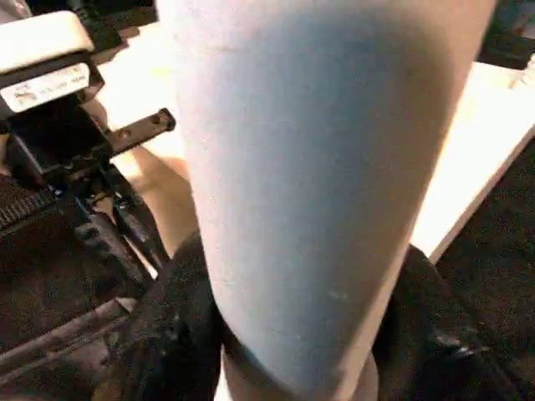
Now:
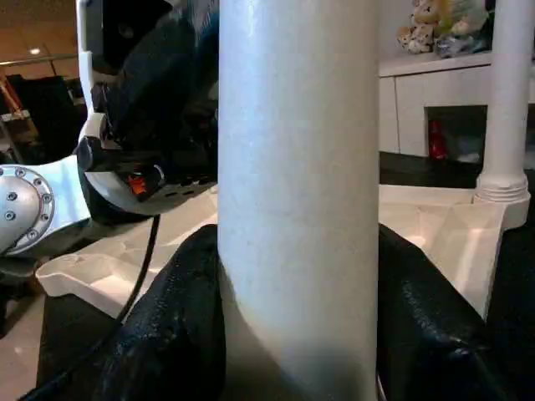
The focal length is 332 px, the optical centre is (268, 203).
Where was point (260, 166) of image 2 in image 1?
moved
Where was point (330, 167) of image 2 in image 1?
moved
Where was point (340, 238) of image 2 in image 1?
moved
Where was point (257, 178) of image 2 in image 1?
moved
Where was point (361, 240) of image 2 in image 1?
moved
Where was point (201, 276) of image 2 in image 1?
on the gripper
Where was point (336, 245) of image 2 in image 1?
moved
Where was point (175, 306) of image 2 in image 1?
on the gripper
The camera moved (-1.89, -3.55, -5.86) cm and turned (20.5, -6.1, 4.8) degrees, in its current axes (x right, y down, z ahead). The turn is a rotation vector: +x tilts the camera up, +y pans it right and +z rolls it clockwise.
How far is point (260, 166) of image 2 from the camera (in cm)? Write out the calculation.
In image 1: it moved, so can't triangulate
Depth by eye ≈ 6.9 cm
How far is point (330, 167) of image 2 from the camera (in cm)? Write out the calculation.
In image 1: it moved, so can't triangulate
Depth by eye ≈ 6.8 cm
